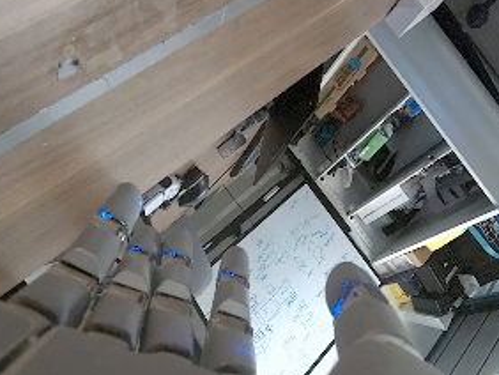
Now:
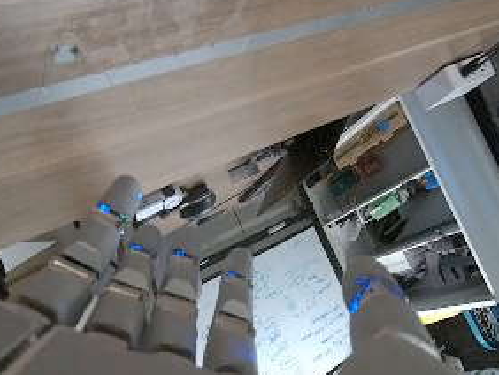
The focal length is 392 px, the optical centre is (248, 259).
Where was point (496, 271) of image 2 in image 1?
[493, 181]
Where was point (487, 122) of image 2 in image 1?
[458, 34]
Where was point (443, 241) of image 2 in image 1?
[436, 165]
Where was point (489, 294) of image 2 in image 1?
[491, 205]
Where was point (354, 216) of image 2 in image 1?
[344, 163]
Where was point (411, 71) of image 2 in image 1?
[378, 0]
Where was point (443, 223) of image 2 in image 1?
[433, 147]
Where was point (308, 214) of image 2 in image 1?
[299, 173]
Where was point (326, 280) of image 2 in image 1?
[329, 232]
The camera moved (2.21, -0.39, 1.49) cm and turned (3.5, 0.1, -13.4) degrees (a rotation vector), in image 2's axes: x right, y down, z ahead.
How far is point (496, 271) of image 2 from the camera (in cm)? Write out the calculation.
Same point in image 1: (493, 181)
Lens distortion: small, but non-square pixels can throw off triangulation
Depth by eye ≈ 163.8 cm
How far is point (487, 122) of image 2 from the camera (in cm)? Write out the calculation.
Same point in image 1: (458, 34)
Lens distortion: small, but non-square pixels can throw off triangulation
Depth by eye ≈ 166.5 cm
